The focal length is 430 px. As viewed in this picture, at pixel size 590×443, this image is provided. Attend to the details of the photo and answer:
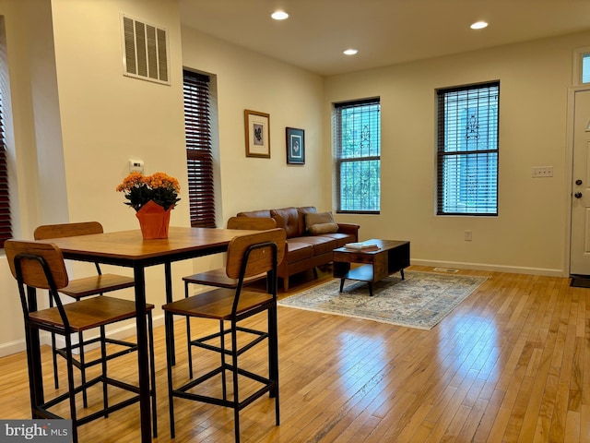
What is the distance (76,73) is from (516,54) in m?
4.69

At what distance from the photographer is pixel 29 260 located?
1.71 metres

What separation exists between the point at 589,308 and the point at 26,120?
4726 mm

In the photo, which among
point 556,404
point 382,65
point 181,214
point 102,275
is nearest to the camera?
point 556,404

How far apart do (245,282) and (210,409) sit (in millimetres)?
660

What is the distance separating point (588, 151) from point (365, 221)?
2798 millimetres

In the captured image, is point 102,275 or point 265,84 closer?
point 102,275

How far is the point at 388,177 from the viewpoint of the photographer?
6.02 m

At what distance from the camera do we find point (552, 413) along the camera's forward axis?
2088 mm

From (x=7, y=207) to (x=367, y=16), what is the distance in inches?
136

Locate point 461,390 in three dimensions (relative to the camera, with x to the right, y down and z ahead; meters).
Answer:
(0.90, 0.91, 2.33)

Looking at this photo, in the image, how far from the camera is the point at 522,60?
5.03 metres

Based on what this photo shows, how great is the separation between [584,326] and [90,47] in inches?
163

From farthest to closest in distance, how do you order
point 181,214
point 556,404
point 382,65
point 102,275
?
point 382,65 > point 181,214 > point 102,275 > point 556,404

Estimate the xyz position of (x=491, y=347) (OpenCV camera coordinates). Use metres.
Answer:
(1.33, 0.85, 2.93)

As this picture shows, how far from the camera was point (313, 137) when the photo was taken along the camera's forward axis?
629 centimetres

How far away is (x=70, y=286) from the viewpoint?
2375 millimetres

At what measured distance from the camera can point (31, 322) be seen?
1849mm

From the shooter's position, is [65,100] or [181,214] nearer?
[65,100]

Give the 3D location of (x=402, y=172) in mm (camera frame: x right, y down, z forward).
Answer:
(1469, -675, 5910)

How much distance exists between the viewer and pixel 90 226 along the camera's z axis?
2.56m

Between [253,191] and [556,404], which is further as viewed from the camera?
[253,191]

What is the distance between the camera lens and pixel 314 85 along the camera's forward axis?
20.5 ft
